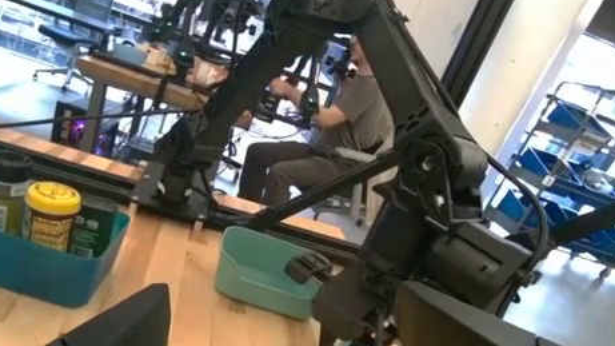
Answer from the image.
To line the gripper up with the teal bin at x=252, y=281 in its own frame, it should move 0.009m left and 0.198m down.
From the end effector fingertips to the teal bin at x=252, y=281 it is 0.446m.
